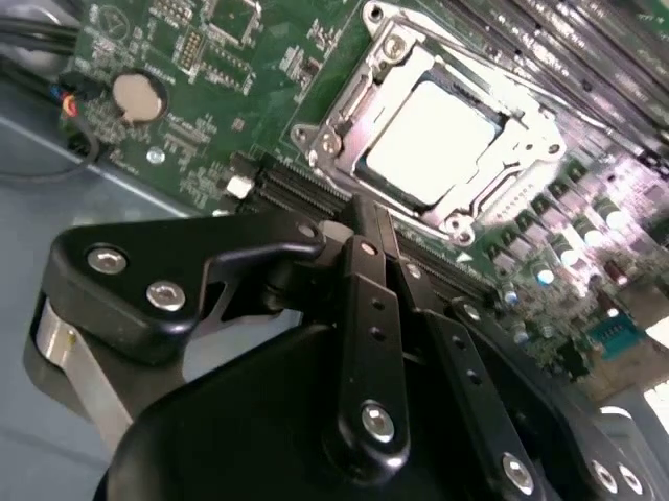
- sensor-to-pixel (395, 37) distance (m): 0.152
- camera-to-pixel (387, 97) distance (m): 0.163
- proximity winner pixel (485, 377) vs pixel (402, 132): pixel (485, 377)
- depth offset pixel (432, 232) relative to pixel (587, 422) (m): 0.112
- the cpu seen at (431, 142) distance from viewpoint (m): 0.172
